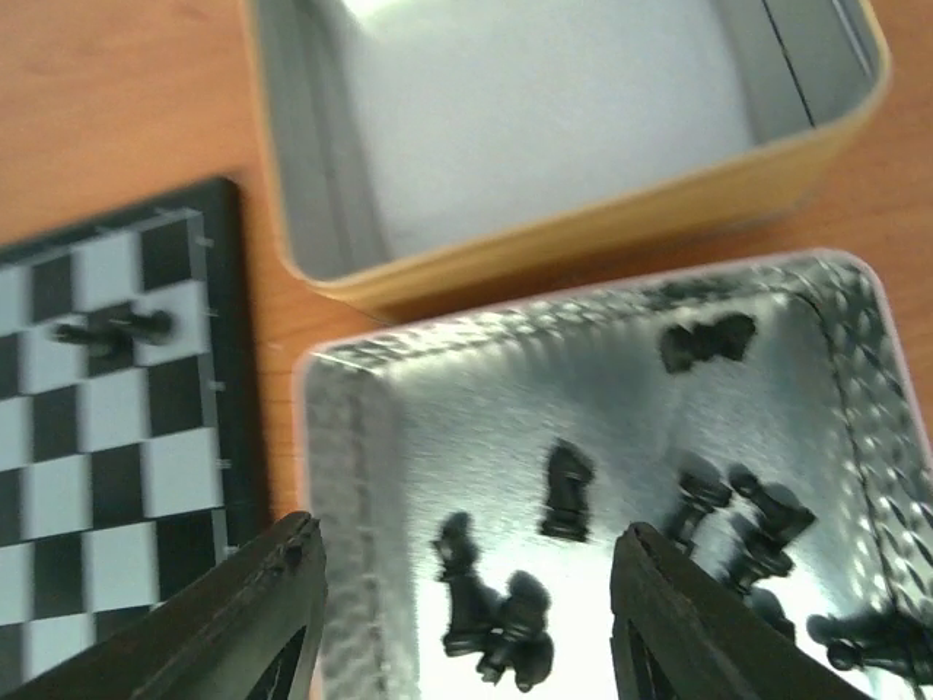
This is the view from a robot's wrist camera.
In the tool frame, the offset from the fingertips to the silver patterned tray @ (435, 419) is 1.5 centimetres to the left, 5.3 centimetres down and 11.2 centimetres forward.
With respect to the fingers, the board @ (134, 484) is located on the left.
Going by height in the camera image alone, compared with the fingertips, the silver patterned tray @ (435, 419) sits higher.
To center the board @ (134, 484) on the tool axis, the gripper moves 14.0 centimetres to the left and 8.6 centimetres down.
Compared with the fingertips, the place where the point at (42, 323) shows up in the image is higher.
